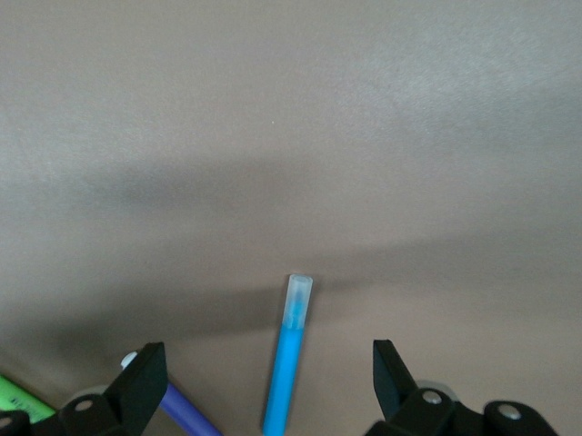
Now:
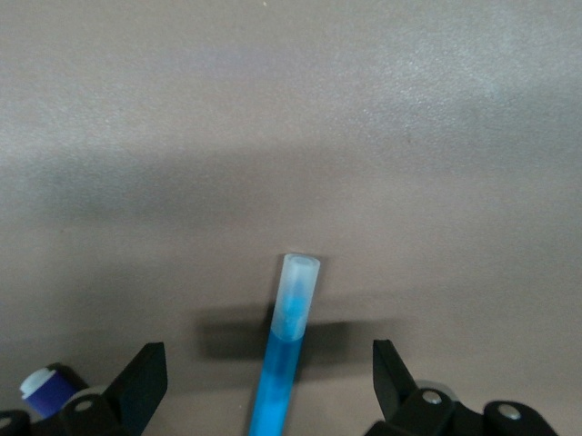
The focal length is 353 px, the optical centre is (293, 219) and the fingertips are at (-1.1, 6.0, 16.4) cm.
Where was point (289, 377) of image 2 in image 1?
[295, 355]
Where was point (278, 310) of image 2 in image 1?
[285, 311]
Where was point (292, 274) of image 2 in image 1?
[294, 288]
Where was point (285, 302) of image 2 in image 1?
[290, 306]
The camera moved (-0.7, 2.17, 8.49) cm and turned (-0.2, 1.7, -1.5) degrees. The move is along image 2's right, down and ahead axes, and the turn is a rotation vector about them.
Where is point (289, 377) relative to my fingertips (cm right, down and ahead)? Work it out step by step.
Same point in image 1: (295, 355)
Lens distortion: small
Corrected for the turn = (295, 355) rotated by (0.2, -1.7, 1.5) degrees = (281, 354)
Disparity in y = 354 - 377 = -23 px
Pixels from centre = 354 - 219 = 135 px
Depth = (focal length * move down - pixels from centre * move ahead) / disparity = (353 * 2.17 - 135 * 8.49) / (-23) = (766.01 - 1146.15) / (-23) = -380.14 / (-23) = 16.5 cm
Right of the camera = (x - centre x) * depth / focal length = (289 - 293) * 16.5 / 353 = -0.2 cm
Down from the camera = (y - centre y) * depth / focal length = (377 - 219) * 16.5 / 353 = 7.4 cm
From the fingertips = (right, down, depth) - fingertips = (-0.2, 7.4, 16.5) - (-1.1, 6.0, 16.4) = (0.9, 1.4, 0.1) cm
Between the fingers? maybe
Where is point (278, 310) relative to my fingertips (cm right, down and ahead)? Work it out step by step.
Same point in image 1: (285, 311)
Lens distortion: small
Corrected for the turn = (285, 311) rotated by (0.2, -1.7, 1.5) degrees = (272, 309)
Disparity in x = 272 - 278 = -6 px, too small to triangulate
Depth ~ 15.5 cm
Right of the camera = (x - centre x) * depth / focal length = (278 - 293) * 15.5 / 353 = -0.7 cm
Down from the camera = (y - centre y) * depth / focal length = (310 - 219) * 15.5 / 353 = 4.0 cm
From the fingertips = (right, down, depth) - fingertips = (-0.7, 4.0, 15.5) - (-1.1, 6.0, 16.4) = (0.4, -2.0, -0.9) cm
Between the fingers? no
